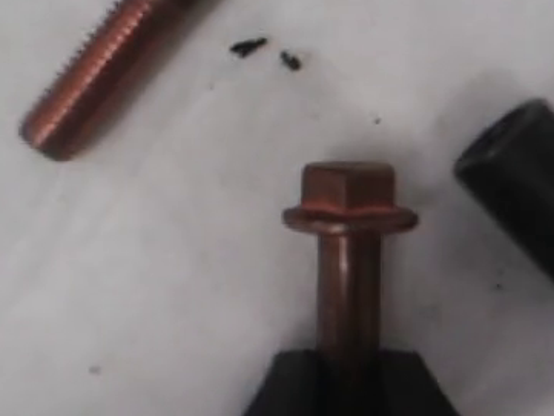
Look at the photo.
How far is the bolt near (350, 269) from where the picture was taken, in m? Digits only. 0.108
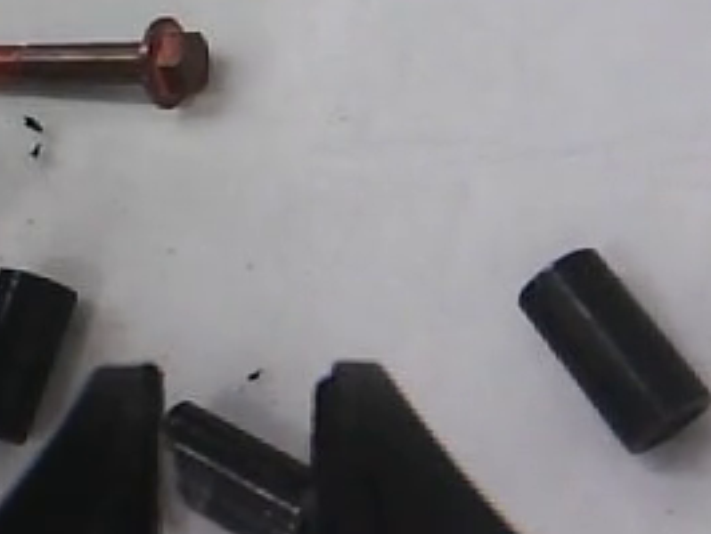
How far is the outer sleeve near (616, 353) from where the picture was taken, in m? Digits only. 0.238
